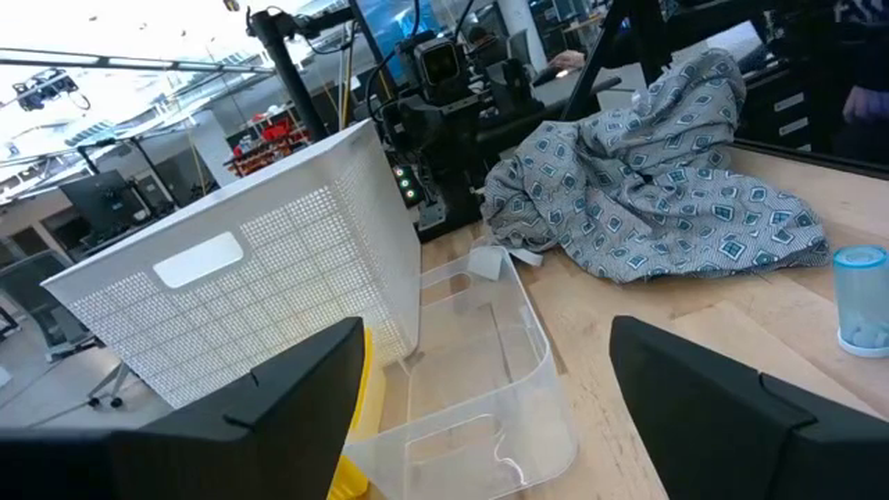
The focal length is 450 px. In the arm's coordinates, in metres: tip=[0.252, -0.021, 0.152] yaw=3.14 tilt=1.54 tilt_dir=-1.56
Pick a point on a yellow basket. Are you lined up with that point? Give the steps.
Yellow basket: pixel (366, 424)
Going straight down, the gripper lands: below the picture
Gap right in the picture ~ -0.144 m
Gap up in the picture ~ 0.175 m
Picture right, in the arm's axes = (cos(yaw), sin(yaw)) = (cos(3.14), sin(3.14)) = (-1.000, 0.002)
Picture up, in the arm's axes = (-sin(yaw), cos(yaw)) = (-0.002, -1.000)
Move = gap right * picture right + gap up * picture up = -0.144 * (-1.000, 0.002) + 0.175 * (-0.002, -1.000) = (0.144, -0.175) m
Goal = tip + move = (0.252, -0.021) + (0.144, -0.175) = (0.396, -0.196) m
Distance to move = sqrt(0.144**2 + (-0.175)**2) = 0.227 m
Lined up (within 0.02 m)? 0.227 >= 0.02, so no
